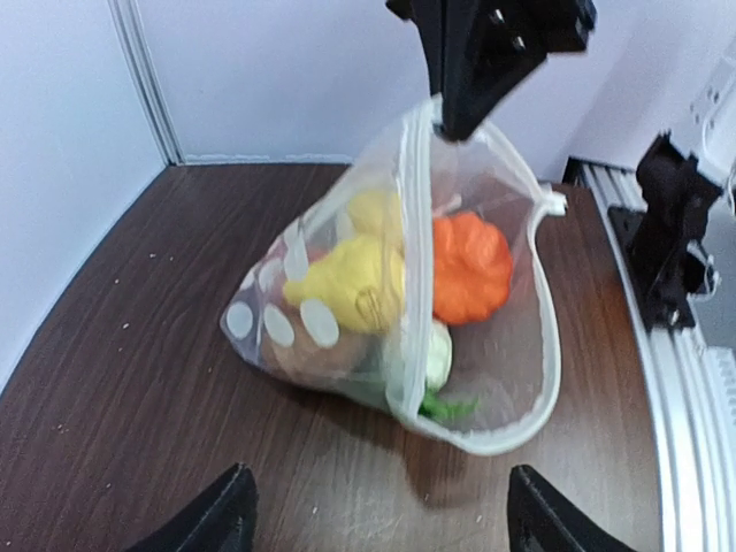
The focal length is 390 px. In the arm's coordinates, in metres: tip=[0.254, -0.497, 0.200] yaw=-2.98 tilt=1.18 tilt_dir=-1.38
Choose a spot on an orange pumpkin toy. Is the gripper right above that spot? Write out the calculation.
Orange pumpkin toy: pixel (464, 305)
Spot straight below the gripper: (395, 547)
Gap right in the picture ≈ 0.047 m
Gap up in the picture ≈ 0.132 m
Picture right, in the arm's axes = (cos(yaw), sin(yaw)) = (cos(-2.98), sin(-2.98)) = (-0.987, -0.161)
Picture up, in the arm's axes = (-sin(yaw), cos(yaw)) = (0.161, -0.987)
Move = gap right × picture right + gap up × picture up = 0.047 × (-0.987, -0.161) + 0.132 × (0.161, -0.987) = (-0.025, -0.138) m
Goal = tip + move = (0.254, -0.497) + (-0.025, -0.138) = (0.229, -0.635) m
Length of the move = √((-0.025)² + (-0.138)²) = 0.140 m
Lined up (within 0.02 m)? 0.140 ≥ 0.02, so no
